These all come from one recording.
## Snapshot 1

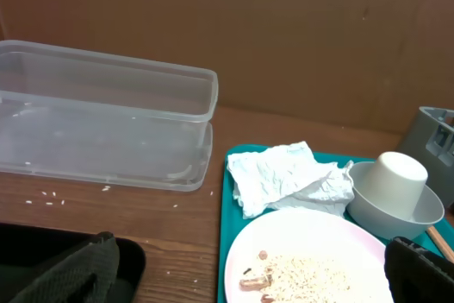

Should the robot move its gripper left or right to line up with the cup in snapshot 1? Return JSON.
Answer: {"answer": "right"}
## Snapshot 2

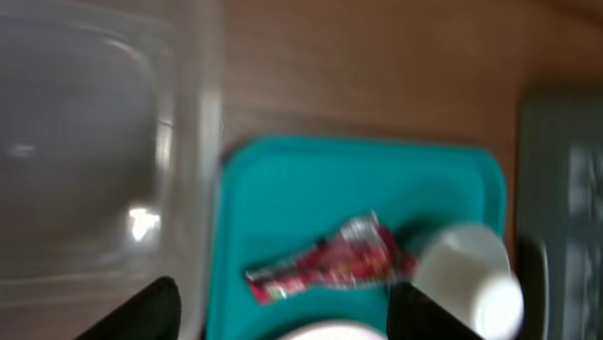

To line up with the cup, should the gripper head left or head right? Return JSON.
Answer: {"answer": "right"}
